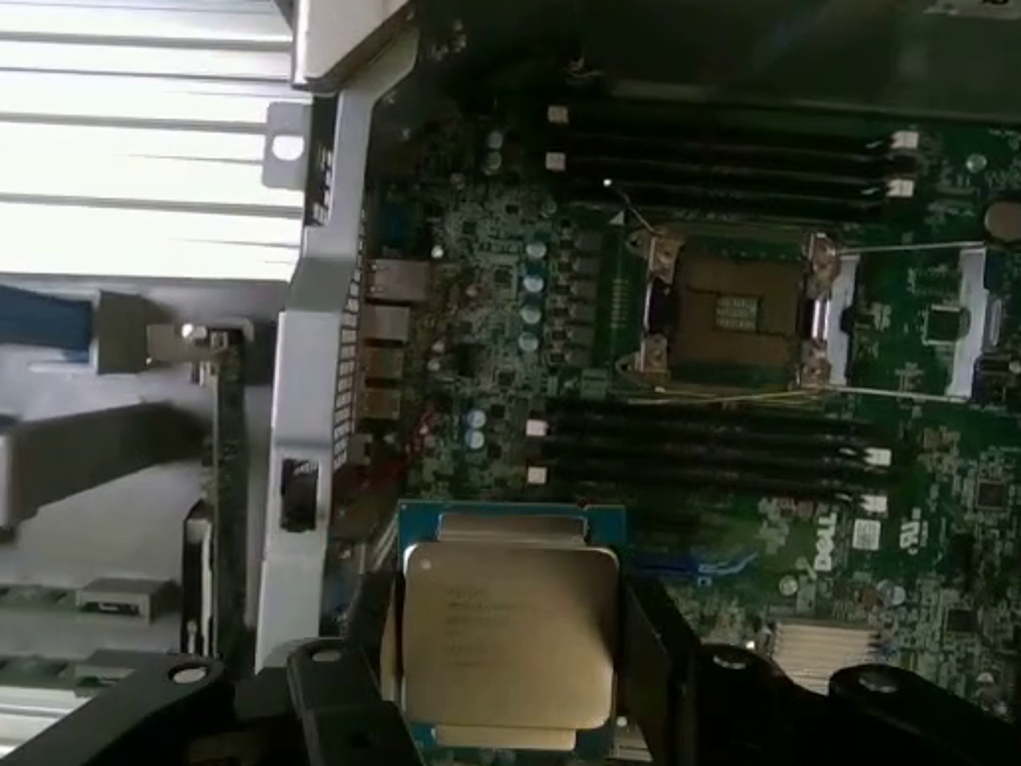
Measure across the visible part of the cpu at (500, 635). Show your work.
Actual span ~ 4.3 cm
Edge pixels: (496, 745), (506, 506)
Apparent span = sqrt((506 - 496)**2 + (745 - 506)**2) = 239 px
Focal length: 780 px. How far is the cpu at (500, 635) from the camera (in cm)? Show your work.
Depth = focal length * actual span / apparent span = 780 * 4.3 / 239 = 14.0 cm
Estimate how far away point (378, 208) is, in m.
0.35
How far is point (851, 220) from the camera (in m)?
0.35
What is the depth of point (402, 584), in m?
0.14
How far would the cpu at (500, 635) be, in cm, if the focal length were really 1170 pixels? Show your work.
Depth = focal length * actual span / apparent span = 1170 * 4.3 / 239 = 21.1 cm
